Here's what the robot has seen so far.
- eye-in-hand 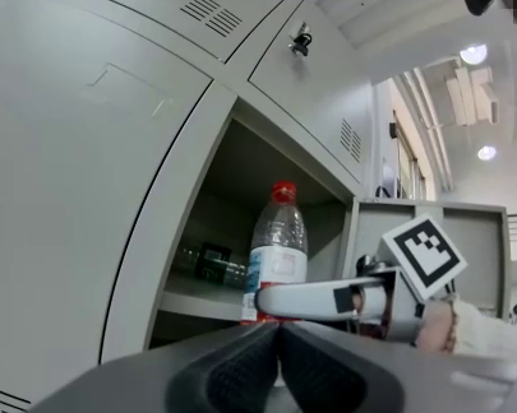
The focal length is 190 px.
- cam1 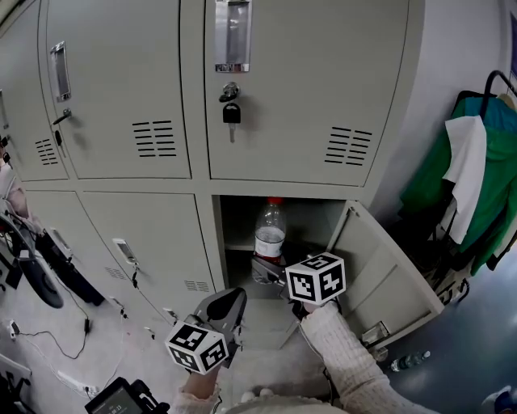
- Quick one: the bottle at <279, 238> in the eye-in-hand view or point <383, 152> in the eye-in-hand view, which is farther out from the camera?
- Point <383, 152> in the eye-in-hand view is the farther one.
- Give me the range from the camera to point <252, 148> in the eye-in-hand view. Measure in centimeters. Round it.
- Somewhere near 31 cm.
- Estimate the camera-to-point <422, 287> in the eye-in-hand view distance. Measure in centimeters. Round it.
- That's 11 cm.
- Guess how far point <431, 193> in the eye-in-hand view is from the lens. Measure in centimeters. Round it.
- It's roughly 413 cm from the lens.
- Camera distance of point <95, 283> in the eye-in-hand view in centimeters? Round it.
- Around 11 cm.
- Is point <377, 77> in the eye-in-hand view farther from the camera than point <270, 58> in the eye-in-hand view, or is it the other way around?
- My answer is point <377, 77> in the eye-in-hand view.
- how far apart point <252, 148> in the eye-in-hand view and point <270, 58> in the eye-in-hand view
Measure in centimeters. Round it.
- I'd say 14 cm.
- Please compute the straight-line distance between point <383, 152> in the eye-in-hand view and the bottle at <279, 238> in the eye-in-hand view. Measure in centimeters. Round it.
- The distance is about 191 cm.
